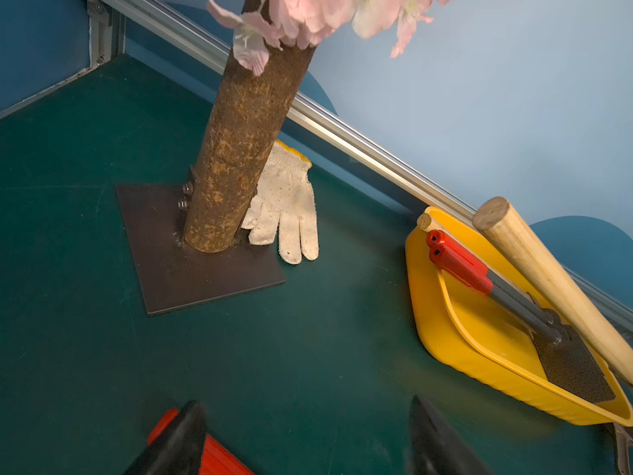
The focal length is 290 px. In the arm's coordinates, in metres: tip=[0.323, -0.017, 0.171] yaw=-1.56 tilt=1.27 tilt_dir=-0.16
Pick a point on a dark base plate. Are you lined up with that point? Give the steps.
Dark base plate: at (186, 276)
Where the gripper would land if it went straight down: (194, 469)
Offset right in the picture ≈ -0.043 m
Offset up in the picture ≈ 0.132 m
Picture right, in the arm's axes = (cos(yaw), sin(yaw)) = (cos(-1.56), sin(-1.56)) = (0.011, -1.000)
Picture up, in the arm's axes = (-sin(yaw), cos(yaw)) = (1.000, 0.011)
Move = offset right · picture right + offset up · picture up = -0.043 · (0.011, -1.000) + 0.132 · (1.000, 0.011) = (0.132, 0.044) m
New position = tip + move = (0.323, -0.017) + (0.132, 0.044) = (0.455, 0.027) m
Length of the move = √(0.132² + 0.044²) = 0.139 m
Lined up (within 0.02 m)? 0.139 ≥ 0.02, so no
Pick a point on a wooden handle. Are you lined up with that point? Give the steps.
Wooden handle: at (498, 221)
Where the gripper would land if it went straight down: (194, 469)
Offset right in the picture ≈ 0.204 m
Offset up in the picture ≈ 0.173 m
Picture right, in the arm's axes = (cos(yaw), sin(yaw)) = (cos(-1.56), sin(-1.56)) = (0.011, -1.000)
Picture up, in the arm's axes = (-sin(yaw), cos(yaw)) = (1.000, 0.011)
Move = offset right · picture right + offset up · picture up = 0.204 · (0.011, -1.000) + 0.173 · (1.000, 0.011) = (0.175, -0.202) m
New position = tip + move = (0.323, -0.017) + (0.175, -0.202) = (0.498, -0.219) m
Length of the move = √(0.175² + (-0.202)²) = 0.267 m
Lined up (within 0.02 m)? 0.267 ≥ 0.02, so no
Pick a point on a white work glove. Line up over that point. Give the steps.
White work glove: at (284, 199)
Where the gripper would land if it went straight down: (194, 469)
Offset right in the picture ≈ 0.046 m
Offset up in the picture ≈ 0.280 m
Picture right, in the arm's axes = (cos(yaw), sin(yaw)) = (cos(-1.56), sin(-1.56)) = (0.011, -1.000)
Picture up, in the arm's axes = (-sin(yaw), cos(yaw)) = (1.000, 0.011)
Move = offset right · picture right + offset up · picture up = 0.046 · (0.011, -1.000) + 0.280 · (1.000, 0.011) = (0.281, -0.043) m
New position = tip + move = (0.323, -0.017) + (0.281, -0.043) = (0.604, -0.060) m
Length of the move = √(0.281² + (-0.043)²) = 0.284 m
Lined up before the move (within 0.02 m)? 0.284 ≥ 0.02, so no
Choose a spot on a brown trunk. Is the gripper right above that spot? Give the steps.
Brown trunk: at (252, 103)
Where the gripper would land if it went straight down: (194, 469)
Offset right in the picture ≈ -0.041 m (as if seen from straight overhead; perspective puts the point's pixel right of the landing spot)
Offset up in the picture ≈ 0.166 m
Picture right, in the arm's axes = (cos(yaw), sin(yaw)) = (cos(-1.56), sin(-1.56)) = (0.011, -1.000)
Picture up, in the arm's axes = (-sin(yaw), cos(yaw)) = (1.000, 0.011)
Move = offset right · picture right + offset up · picture up = -0.041 · (0.011, -1.000) + 0.166 · (1.000, 0.011) = (0.166, 0.043) m
New position = tip + move = (0.323, -0.017) + (0.166, 0.043) = (0.489, 0.026) m
Length of the move = √(0.166² + 0.043²) = 0.171 m
Lined up (within 0.02 m)? 0.171 ≥ 0.02, so no
